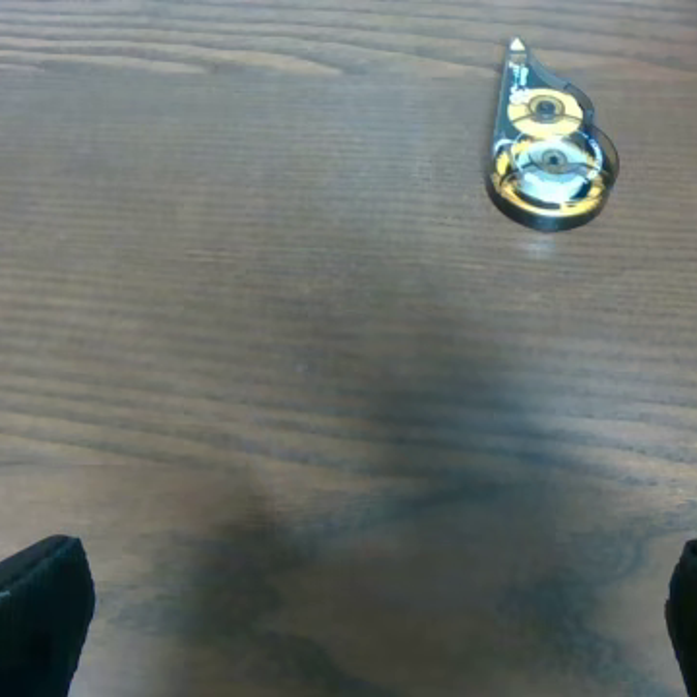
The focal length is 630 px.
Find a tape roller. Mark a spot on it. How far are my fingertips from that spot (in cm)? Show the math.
Where the fingertips would meet: at (369, 572), depth ≈ 9.5 cm
Tape roller: at (552, 167), depth ≈ 22.8 cm
Ahead = object depth - fingertip depth = 22.8 - 9.5 = 13.3 cm
Right of the fingertips ≈ 6.5 cm
Down from the fingertips ≈ -10.0 cm
Distance = √(ahead² + right² + down²) = √(13.3² + 6.5² + (-10.0)²) = 17.9 cm
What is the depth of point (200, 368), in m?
0.205
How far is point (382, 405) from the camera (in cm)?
19.8
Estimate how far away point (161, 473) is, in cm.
18.8
